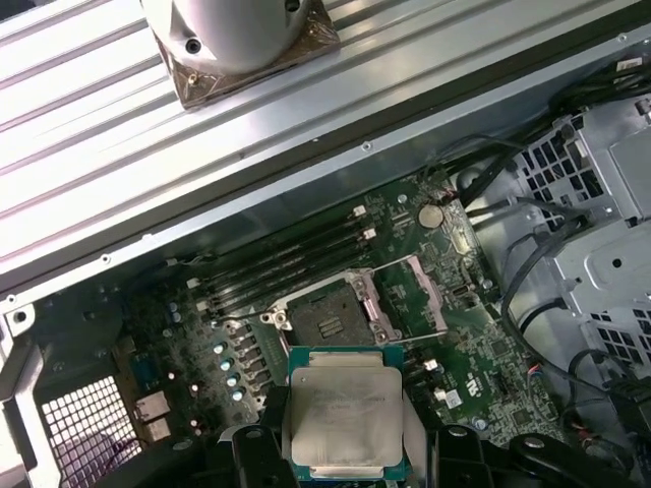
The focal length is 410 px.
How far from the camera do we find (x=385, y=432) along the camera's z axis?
153 millimetres

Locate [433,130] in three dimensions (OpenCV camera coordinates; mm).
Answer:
(56, -59, 202)

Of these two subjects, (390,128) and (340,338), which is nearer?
(390,128)

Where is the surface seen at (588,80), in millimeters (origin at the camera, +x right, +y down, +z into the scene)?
(178, -113, 267)

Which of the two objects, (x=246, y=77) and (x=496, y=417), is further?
(x=246, y=77)

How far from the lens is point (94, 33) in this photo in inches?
15.15

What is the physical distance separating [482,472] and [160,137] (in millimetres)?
375

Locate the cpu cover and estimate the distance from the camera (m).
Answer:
(412, 295), 0.337 m

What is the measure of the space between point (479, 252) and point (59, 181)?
0.386 m

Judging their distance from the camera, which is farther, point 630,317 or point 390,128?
point 630,317

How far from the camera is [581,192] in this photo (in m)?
0.289

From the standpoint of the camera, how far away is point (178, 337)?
33.8 cm

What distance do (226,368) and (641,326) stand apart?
0.312 meters

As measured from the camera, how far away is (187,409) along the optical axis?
332 mm

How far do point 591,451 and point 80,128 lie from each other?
52.9cm

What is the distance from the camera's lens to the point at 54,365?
8.88 inches

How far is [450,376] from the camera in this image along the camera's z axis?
0.332 metres

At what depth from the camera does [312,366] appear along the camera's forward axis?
15.6 centimetres
